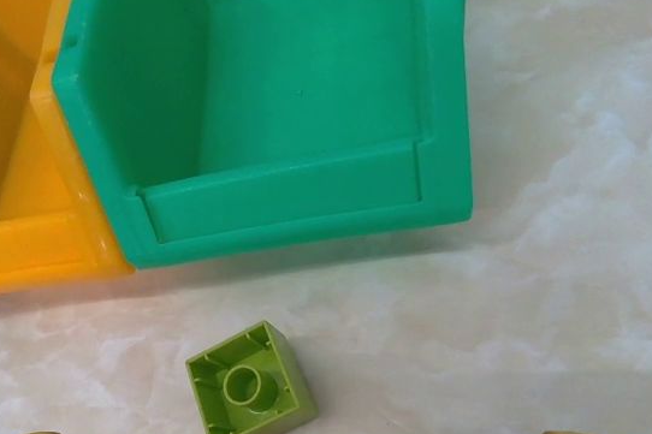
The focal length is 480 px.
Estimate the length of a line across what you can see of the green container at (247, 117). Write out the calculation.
Actual span ≈ 12.1 cm
Edges: (70, 125), (467, 125)
Apparent span = 467 - 70 = 397 px
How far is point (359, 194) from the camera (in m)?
0.15
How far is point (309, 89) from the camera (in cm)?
21.7
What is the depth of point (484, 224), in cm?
17.1
